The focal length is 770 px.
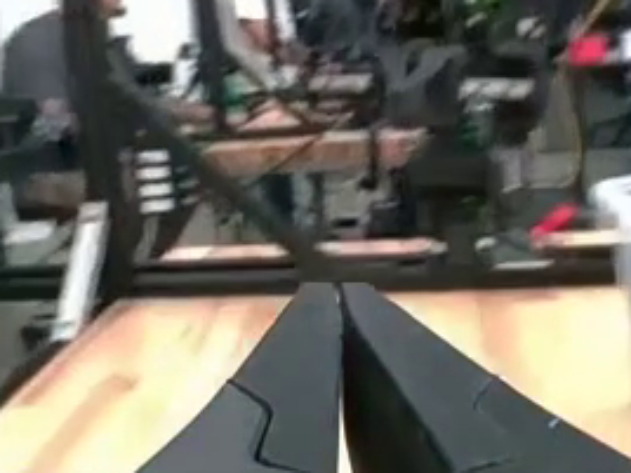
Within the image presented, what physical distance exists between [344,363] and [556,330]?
0.609 m

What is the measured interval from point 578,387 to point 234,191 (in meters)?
0.375

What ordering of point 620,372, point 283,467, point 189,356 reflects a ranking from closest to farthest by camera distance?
1. point 283,467
2. point 620,372
3. point 189,356

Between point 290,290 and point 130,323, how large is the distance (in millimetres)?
166

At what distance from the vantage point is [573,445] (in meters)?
0.064

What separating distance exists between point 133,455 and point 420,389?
18.71 inches

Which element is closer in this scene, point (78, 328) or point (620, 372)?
point (620, 372)

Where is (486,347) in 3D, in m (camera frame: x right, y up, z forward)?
(0.138, -0.089, 0.640)

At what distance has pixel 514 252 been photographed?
78.8 centimetres

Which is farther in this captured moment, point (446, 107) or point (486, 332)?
point (486, 332)

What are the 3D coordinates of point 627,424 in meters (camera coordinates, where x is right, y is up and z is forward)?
(0.200, -0.120, 0.508)

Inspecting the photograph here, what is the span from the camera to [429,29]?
59.7cm

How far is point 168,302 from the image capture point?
31.31 inches

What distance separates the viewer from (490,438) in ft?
0.214

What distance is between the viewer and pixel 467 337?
658mm

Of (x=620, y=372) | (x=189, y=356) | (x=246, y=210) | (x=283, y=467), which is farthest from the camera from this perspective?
(x=246, y=210)

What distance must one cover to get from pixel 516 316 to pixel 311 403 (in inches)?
25.62

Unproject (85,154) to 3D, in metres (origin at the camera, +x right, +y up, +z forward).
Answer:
(-0.237, 0.085, 0.776)

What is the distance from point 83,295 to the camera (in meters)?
0.751

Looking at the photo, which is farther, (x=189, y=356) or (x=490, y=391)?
(x=189, y=356)

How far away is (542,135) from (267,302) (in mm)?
317

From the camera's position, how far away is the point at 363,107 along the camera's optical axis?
2.011 ft

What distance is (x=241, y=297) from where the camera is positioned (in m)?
0.794
